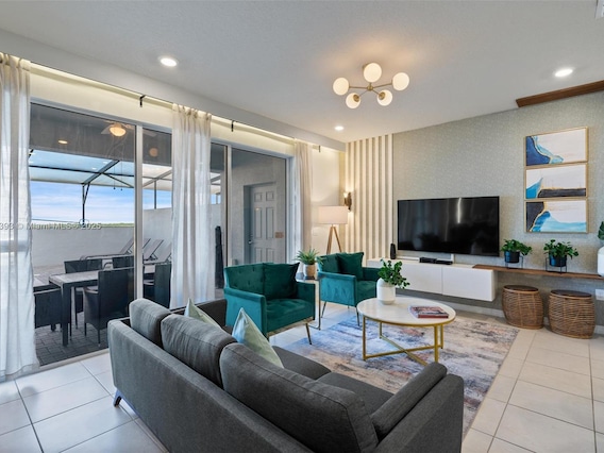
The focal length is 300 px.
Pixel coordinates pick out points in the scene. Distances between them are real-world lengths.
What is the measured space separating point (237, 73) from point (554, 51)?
116 inches

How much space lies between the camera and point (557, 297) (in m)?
3.46

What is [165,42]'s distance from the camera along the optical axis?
2567mm

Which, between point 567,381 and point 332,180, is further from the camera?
point 332,180

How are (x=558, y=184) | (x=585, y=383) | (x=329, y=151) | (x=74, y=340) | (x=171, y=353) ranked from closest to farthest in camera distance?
1. (x=171, y=353)
2. (x=585, y=383)
3. (x=74, y=340)
4. (x=558, y=184)
5. (x=329, y=151)

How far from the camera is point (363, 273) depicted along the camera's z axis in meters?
4.48

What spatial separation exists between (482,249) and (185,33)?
4346mm

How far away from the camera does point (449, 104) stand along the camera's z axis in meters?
3.89

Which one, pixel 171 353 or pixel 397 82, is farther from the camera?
pixel 397 82

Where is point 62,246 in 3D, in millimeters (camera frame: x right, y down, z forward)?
(-2337, 191, 2995)

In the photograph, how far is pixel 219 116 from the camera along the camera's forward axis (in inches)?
151

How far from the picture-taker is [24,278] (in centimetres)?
258

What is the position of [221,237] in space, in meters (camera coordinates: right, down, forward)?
(-1.11, 0.15, 4.23)

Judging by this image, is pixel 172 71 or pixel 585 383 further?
pixel 172 71

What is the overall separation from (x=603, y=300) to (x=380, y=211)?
305cm

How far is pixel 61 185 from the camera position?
9.75 ft

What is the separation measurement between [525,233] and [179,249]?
14.4 feet

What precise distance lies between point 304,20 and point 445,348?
3.28 m

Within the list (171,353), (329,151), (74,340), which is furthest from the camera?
(329,151)

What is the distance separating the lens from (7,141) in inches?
98.6

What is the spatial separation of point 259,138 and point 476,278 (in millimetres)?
3628

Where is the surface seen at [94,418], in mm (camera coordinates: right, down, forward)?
(-1405, 1298, 2075)

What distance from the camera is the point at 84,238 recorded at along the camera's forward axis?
3109mm
